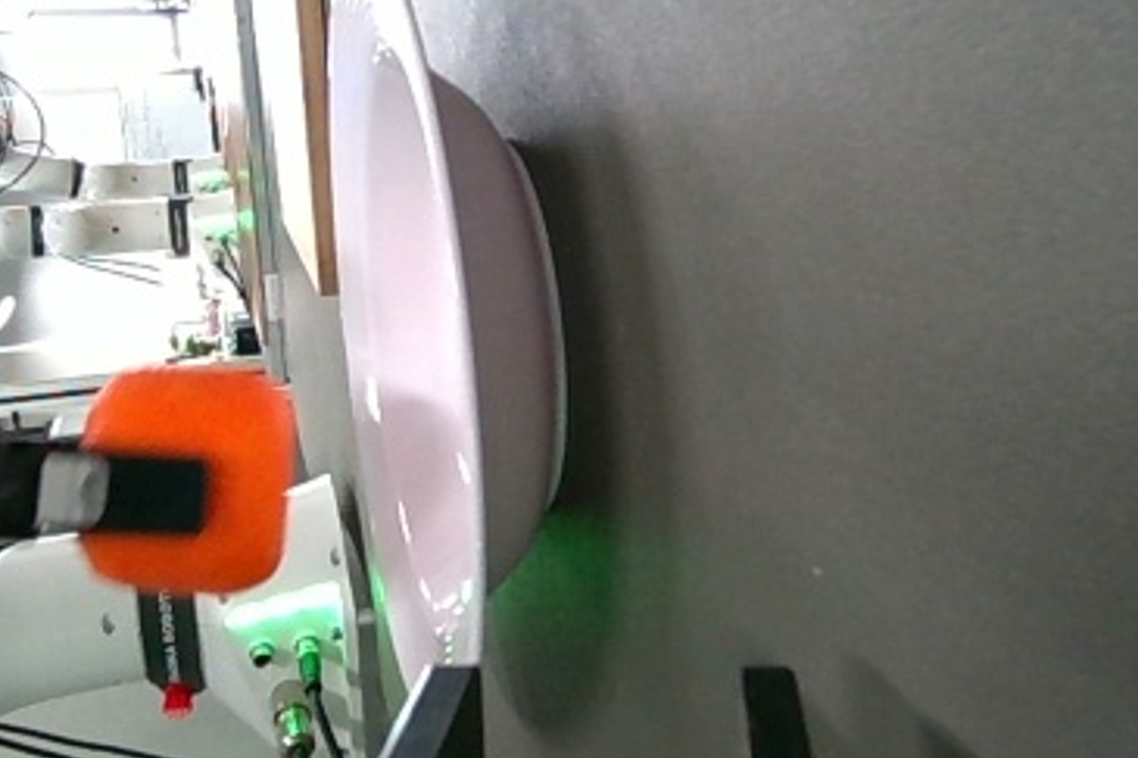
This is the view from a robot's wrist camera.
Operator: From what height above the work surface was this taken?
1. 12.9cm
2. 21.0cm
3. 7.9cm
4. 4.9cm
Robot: 3
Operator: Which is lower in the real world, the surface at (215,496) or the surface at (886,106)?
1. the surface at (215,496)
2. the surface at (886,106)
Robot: 2
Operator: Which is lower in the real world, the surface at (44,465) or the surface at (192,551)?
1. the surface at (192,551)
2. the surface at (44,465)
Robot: 1
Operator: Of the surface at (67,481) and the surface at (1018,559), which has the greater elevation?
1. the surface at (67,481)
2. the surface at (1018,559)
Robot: 1
